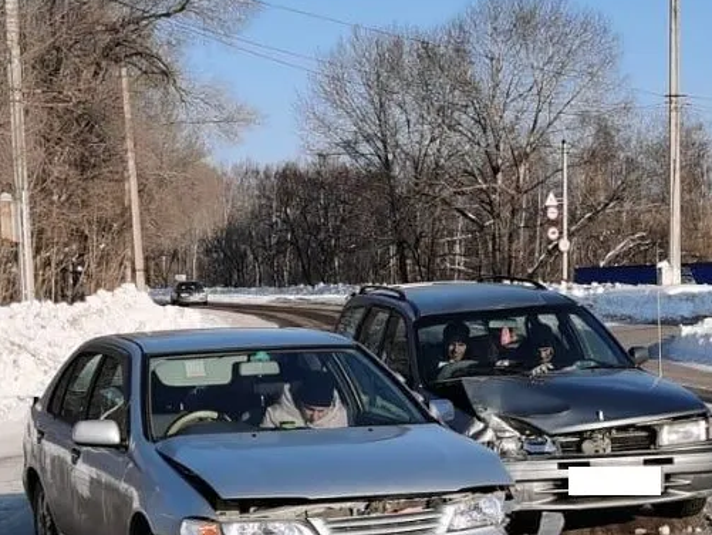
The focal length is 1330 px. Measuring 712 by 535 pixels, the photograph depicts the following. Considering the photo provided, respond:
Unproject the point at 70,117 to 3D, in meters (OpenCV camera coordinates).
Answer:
(-8.41, -4.41, 38.98)

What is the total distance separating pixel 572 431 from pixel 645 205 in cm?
6380

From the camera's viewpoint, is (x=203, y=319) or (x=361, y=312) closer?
(x=361, y=312)

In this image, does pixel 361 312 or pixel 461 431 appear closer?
pixel 461 431

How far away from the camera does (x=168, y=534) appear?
558 cm

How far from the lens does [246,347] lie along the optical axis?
7136mm

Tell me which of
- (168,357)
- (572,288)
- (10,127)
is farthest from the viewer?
(572,288)

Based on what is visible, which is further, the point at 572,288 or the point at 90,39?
the point at 572,288

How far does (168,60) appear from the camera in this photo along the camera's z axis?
4278cm

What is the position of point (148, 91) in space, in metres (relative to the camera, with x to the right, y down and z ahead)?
(-6.89, -5.81, 44.12)

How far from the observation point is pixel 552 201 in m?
40.7

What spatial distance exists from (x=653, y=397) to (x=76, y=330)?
18.3m

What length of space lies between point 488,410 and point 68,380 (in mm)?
2583

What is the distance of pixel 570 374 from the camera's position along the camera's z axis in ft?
29.0

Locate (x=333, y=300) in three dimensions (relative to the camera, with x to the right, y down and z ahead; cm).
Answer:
(-106, 155, 6132)

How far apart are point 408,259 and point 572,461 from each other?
6982 cm

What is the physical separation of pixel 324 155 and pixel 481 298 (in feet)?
194

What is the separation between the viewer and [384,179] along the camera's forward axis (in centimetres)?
7045

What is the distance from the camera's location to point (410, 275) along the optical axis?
254ft

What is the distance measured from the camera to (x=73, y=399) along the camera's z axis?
25.8ft

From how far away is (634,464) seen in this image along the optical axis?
25.8 ft

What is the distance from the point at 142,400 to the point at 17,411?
12.7m

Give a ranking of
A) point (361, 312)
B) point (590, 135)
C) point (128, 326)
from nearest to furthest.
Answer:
1. point (361, 312)
2. point (128, 326)
3. point (590, 135)
